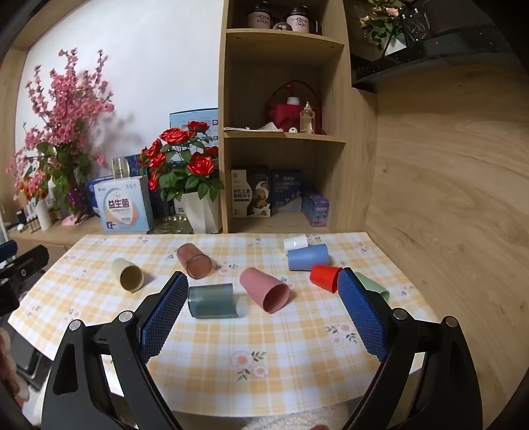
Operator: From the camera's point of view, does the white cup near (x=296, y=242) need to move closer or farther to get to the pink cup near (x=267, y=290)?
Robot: closer
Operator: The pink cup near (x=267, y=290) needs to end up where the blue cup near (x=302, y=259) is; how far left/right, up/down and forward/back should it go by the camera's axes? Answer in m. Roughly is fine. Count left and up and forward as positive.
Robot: [-0.09, 0.03, 0.14]
